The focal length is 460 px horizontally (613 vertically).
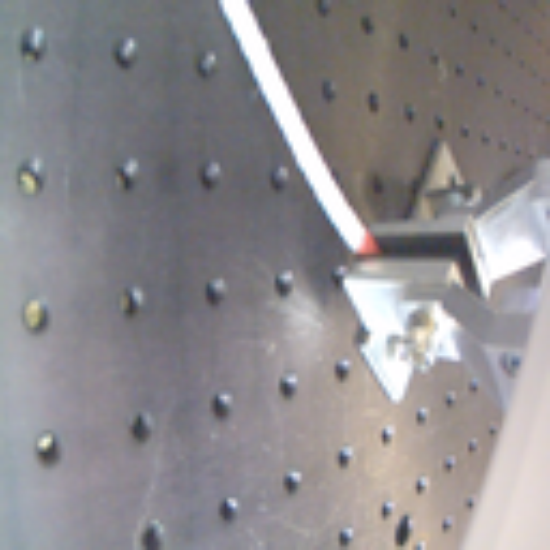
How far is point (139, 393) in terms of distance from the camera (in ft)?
0.37

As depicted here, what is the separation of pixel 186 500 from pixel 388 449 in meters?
0.09

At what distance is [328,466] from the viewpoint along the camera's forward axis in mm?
153

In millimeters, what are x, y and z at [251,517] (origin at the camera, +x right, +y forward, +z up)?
(-6, 133, -55)

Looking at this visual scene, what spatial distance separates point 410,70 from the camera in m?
0.18

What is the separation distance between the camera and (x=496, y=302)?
0.758 feet

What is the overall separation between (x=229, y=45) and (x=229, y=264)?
0.161 feet

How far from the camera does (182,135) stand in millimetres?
120

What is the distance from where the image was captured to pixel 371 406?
6.55 inches

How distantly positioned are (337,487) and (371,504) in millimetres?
22

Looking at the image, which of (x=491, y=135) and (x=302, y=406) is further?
(x=491, y=135)

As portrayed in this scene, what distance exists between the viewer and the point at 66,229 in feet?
0.33

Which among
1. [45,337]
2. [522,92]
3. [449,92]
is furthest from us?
[522,92]

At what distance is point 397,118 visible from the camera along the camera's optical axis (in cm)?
17.7

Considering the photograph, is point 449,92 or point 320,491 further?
point 449,92

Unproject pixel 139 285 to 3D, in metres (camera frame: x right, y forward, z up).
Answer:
(-0.034, 0.113, -0.001)

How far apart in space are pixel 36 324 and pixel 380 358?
117 mm

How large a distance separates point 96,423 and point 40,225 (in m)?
0.04

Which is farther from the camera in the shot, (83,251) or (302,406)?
(302,406)

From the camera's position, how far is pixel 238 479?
13.0cm

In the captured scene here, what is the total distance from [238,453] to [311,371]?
33mm

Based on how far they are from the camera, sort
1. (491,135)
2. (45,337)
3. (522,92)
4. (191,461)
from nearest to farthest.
(45,337), (191,461), (491,135), (522,92)

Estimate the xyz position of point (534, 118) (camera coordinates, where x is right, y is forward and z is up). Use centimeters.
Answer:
(18.4, 28.0, 8.4)
